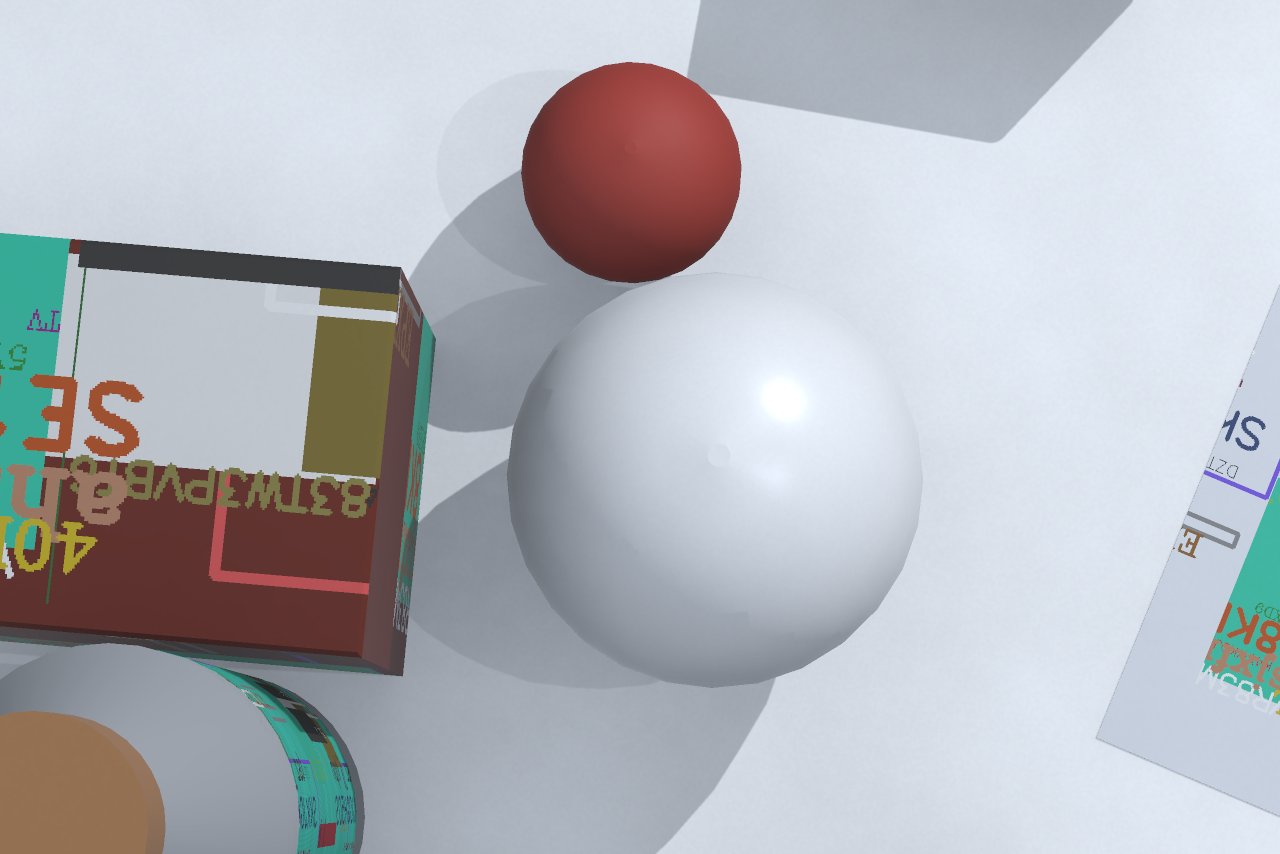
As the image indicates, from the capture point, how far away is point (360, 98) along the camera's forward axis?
1.736 feet

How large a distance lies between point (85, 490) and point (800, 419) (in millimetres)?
115

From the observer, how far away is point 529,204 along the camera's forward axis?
1.647 feet

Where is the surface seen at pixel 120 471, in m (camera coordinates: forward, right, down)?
(0.445, -0.083, 0.007)

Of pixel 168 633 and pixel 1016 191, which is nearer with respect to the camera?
pixel 168 633

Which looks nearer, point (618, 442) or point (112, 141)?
point (618, 442)

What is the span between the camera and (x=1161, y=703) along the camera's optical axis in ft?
1.69

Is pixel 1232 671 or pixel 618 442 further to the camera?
pixel 1232 671

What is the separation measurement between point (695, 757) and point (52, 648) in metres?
0.12

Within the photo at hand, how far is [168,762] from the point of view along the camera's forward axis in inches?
14.92

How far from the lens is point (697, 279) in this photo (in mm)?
474

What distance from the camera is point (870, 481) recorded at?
0.46 metres

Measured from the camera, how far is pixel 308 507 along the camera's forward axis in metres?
0.45

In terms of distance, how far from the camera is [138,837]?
1.161 ft

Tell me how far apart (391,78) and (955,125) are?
0.11 meters

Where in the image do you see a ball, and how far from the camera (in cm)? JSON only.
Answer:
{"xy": [631, 172], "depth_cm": 48.7}

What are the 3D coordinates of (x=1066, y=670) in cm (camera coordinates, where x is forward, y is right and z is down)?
(51.5, 7.8, 4.5)

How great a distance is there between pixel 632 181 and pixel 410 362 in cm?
5.0
